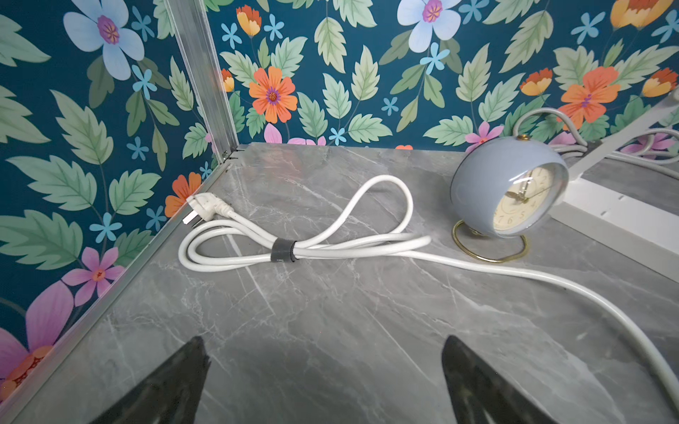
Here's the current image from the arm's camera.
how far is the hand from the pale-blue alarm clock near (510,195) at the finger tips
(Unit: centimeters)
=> 20.2
